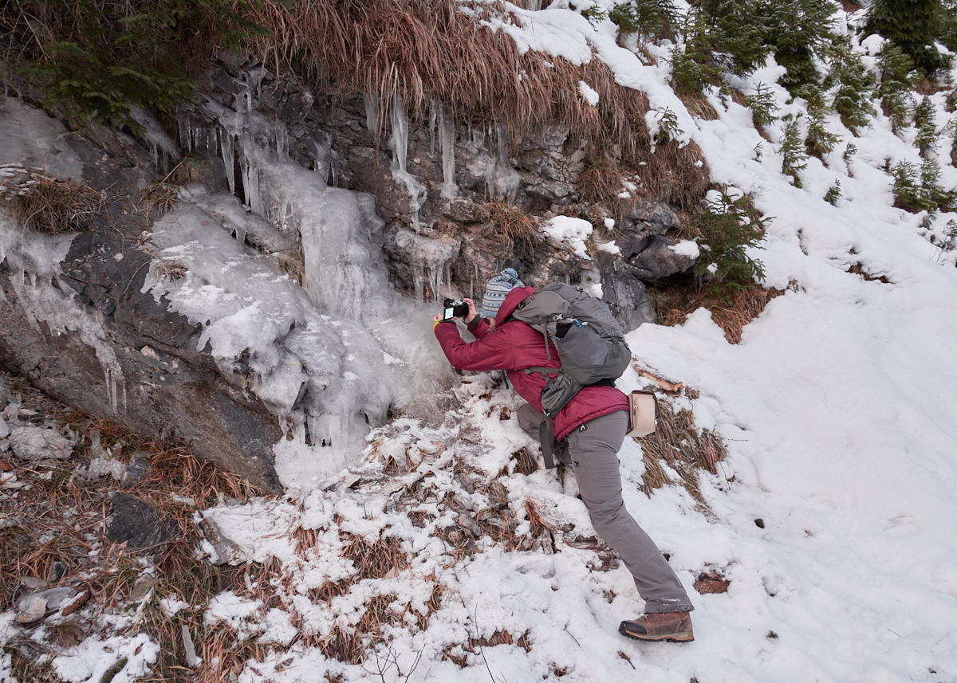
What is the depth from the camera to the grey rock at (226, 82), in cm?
443.4
